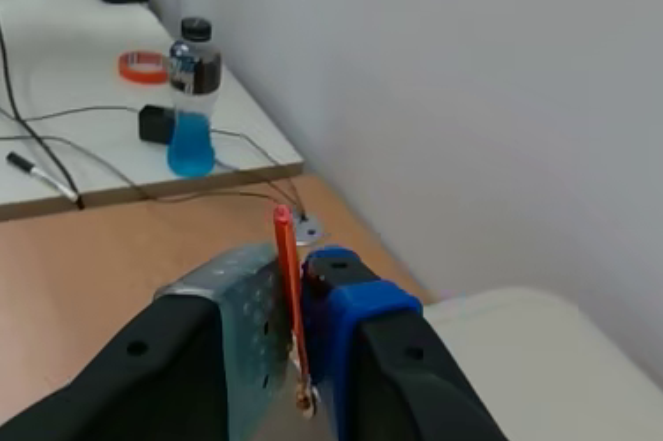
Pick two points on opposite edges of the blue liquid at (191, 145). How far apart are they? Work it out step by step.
Real size ≈ 9.2 cm
Endpoints: (191, 113), (191, 177)
Size in the image = 177 − 113 = 64 px
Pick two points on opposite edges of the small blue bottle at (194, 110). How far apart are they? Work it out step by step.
Real size ≈ 22.9 cm
Endpoints: (193, 177), (196, 18)
Size in the image = √((196 − 193)² + (177 − 18)²) = 159 px
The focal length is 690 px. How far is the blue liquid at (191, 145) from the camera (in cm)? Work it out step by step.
Depth = focal length × real size ÷ size in the image = 690 × 9.2 ÷ 64 = 99.2 cm
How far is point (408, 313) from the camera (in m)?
0.10
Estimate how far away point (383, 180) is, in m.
0.95
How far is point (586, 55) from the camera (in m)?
0.63
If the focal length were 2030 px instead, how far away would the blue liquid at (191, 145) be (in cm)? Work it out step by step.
Depth = focal length × real size ÷ size in the image = 2030 × 9.2 ÷ 64 = 291.8 cm
